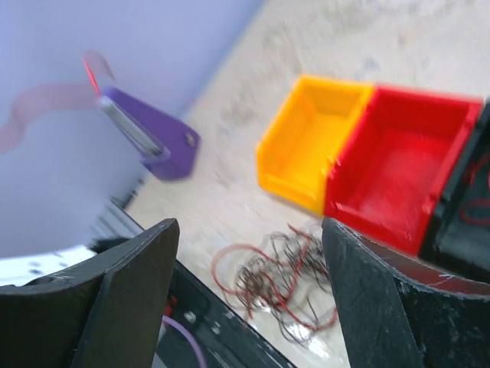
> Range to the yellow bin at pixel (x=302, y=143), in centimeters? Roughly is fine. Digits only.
50
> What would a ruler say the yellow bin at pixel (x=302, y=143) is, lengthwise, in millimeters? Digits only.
183
